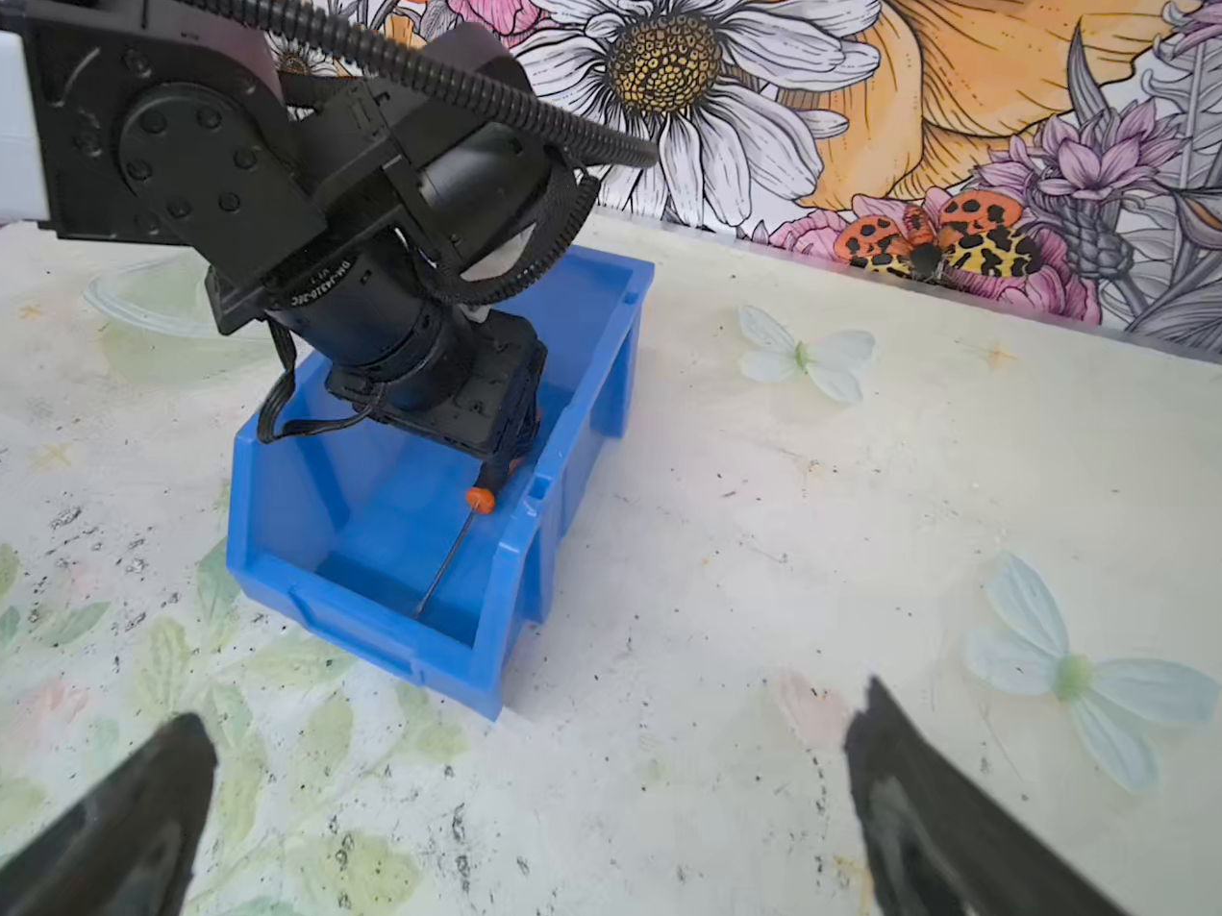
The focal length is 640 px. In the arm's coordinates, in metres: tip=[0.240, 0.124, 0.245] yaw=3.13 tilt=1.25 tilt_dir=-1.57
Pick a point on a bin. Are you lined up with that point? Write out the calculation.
Bin: at (362, 635)
Spot straight below the gripper: below the picture
Error right in the picture ~ -0.084 m
Error up in the picture ~ 0.106 m
Picture right, in the arm's axes = (cos(yaw), sin(yaw)) = (cos(3.13), sin(3.13)) = (-1.000, 0.012)
Picture up, in the arm's axes = (-sin(yaw), cos(yaw)) = (-0.012, -1.000)
Move = error right * picture right + error up * picture up = -0.084 * (-1.000, 0.012) + 0.106 * (-0.012, -1.000) = (0.083, -0.107) m
Goal = tip + move = (0.240, 0.124) + (0.083, -0.107) = (0.323, 0.017) m
Length of the move = sqrt(0.083**2 + (-0.107)**2) = 0.135 m
Lined up (within 0.02 m)? 0.135 >= 0.02, so no
